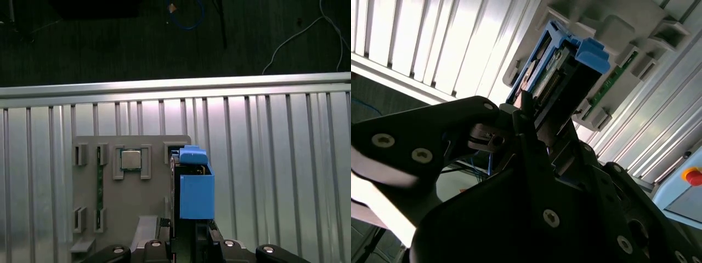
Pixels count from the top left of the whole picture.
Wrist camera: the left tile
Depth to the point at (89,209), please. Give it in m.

Approximately 0.367 m

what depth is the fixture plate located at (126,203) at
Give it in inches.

Approximately 14.6 in

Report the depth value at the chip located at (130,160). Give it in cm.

Approximately 36.2 cm

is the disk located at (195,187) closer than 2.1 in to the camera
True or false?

False

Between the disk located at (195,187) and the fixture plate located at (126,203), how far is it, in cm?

Approximately 27.9 cm

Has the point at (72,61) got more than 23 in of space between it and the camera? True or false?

True

